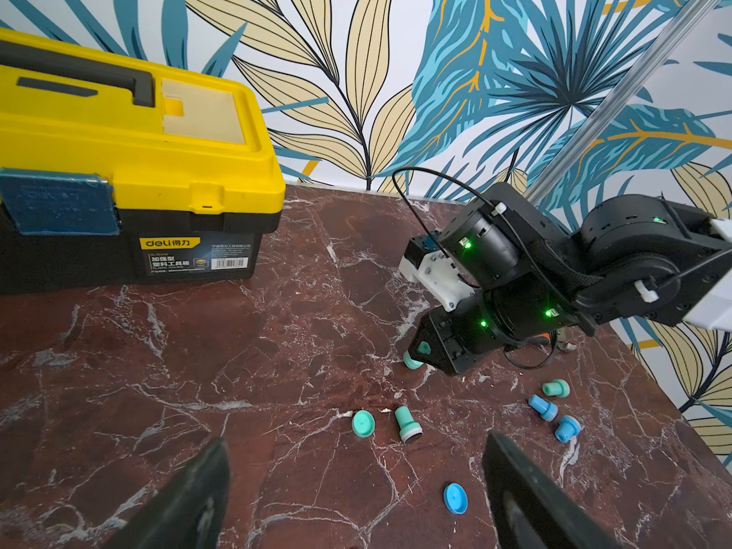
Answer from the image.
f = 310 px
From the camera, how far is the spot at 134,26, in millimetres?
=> about 376mm
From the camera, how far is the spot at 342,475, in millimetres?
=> about 324mm
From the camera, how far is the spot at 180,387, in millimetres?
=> about 312mm
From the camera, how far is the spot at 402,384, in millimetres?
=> about 418mm
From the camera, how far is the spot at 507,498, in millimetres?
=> about 82mm
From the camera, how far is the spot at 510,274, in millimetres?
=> about 257mm
